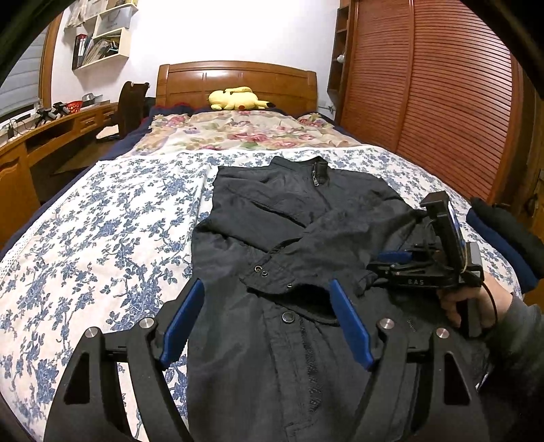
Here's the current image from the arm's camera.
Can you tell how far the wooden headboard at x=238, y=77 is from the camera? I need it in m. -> ~1.393 m
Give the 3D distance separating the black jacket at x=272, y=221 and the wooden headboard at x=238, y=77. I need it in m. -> ~1.655 m
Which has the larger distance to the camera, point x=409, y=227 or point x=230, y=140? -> Point x=230, y=140
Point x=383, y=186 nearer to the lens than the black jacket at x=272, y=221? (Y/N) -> N
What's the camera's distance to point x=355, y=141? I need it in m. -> ~1.105 m
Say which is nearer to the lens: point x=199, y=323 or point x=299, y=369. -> Point x=299, y=369
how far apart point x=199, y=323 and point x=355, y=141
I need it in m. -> ~1.264 m
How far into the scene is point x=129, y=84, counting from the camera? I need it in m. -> ~0.726 m
